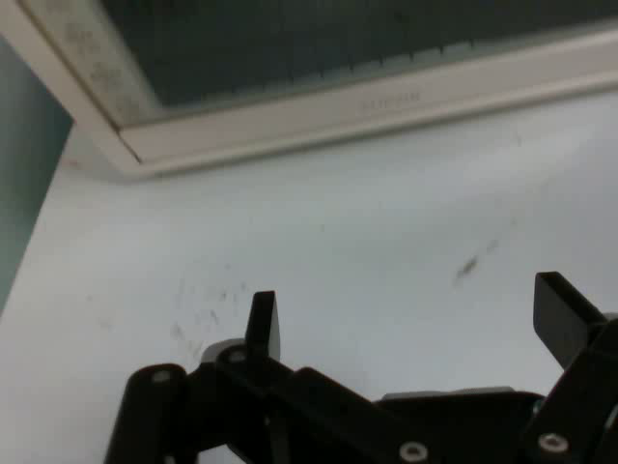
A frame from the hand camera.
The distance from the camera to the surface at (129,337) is 40 cm.
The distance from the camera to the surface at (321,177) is 44 cm.
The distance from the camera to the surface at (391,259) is 40 cm.
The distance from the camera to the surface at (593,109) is 43 cm.
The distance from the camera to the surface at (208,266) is 42 cm.
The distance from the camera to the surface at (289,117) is 43 cm.
